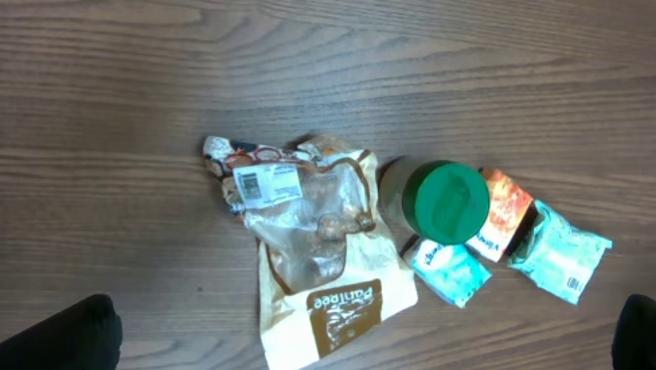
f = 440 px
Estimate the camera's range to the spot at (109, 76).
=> 13.9 inches
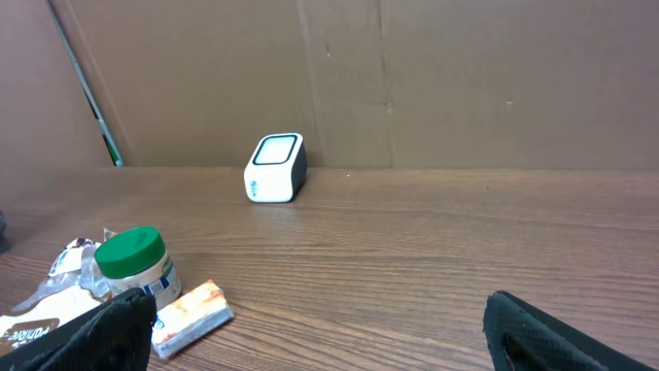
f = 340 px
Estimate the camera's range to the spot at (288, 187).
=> 22.3 inches
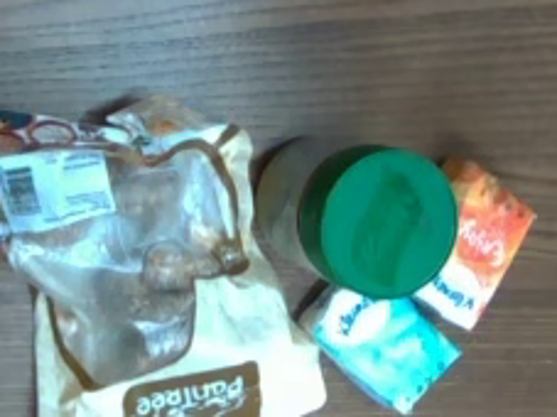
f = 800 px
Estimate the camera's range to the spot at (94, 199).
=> 13.6 inches
